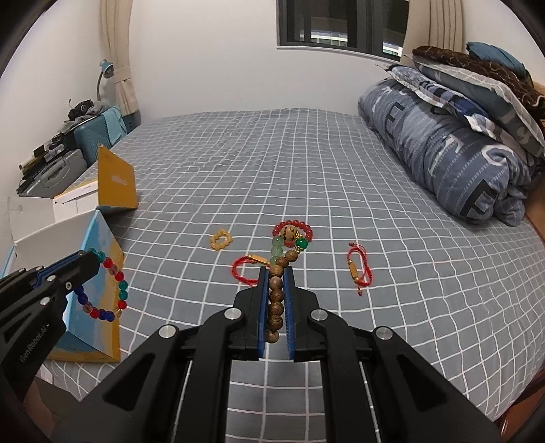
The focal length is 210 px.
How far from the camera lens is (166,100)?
1.020m

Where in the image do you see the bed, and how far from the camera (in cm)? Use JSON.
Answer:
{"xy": [341, 177], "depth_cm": 58.9}

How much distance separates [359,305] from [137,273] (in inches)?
14.71

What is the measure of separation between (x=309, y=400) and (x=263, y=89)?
4.063 ft

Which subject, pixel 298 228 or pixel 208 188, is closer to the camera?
pixel 298 228

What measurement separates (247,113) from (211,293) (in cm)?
102.5

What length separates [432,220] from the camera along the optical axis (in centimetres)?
41.5

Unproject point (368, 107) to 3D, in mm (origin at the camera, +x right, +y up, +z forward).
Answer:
(443, 559, 853)

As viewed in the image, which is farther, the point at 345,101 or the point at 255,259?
the point at 345,101

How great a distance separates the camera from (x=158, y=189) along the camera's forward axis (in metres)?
0.543

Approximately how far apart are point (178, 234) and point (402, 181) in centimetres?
65.5

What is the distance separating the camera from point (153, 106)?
1.040 m

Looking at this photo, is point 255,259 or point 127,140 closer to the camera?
point 255,259

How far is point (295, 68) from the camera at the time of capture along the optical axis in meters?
0.896

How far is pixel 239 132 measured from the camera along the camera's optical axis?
0.895m

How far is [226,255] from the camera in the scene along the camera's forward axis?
352 millimetres

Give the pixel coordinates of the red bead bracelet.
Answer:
(309, 232)

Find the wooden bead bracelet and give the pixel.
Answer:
(275, 300)

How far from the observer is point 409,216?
433 millimetres

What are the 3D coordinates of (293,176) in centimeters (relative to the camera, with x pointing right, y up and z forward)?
(4.5, 13.3, 60.1)
